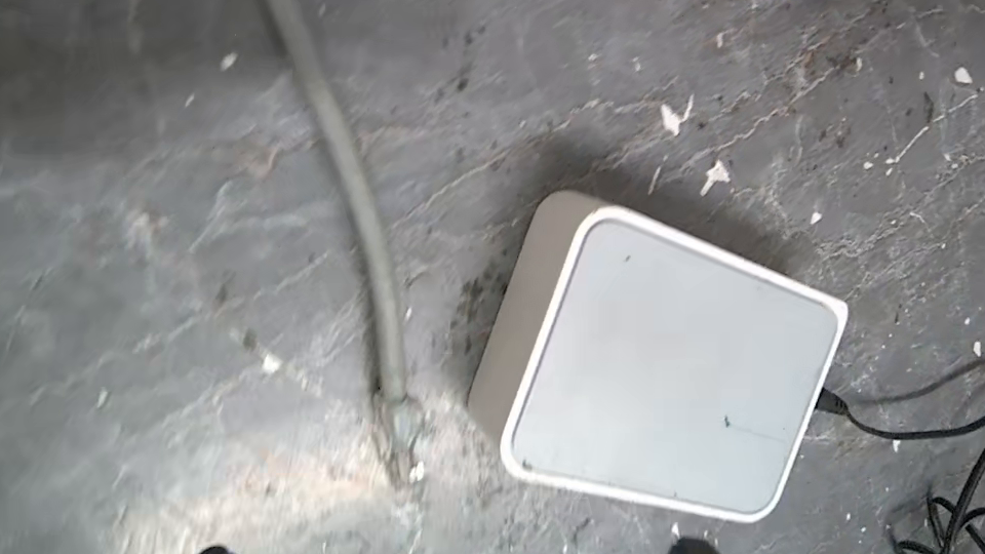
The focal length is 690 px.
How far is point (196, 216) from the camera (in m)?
0.157
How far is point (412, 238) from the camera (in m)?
0.178
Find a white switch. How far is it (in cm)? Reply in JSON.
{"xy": [660, 358], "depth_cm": 18.6}
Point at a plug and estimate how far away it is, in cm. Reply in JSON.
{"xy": [401, 438], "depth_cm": 18.7}
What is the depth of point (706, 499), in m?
0.200
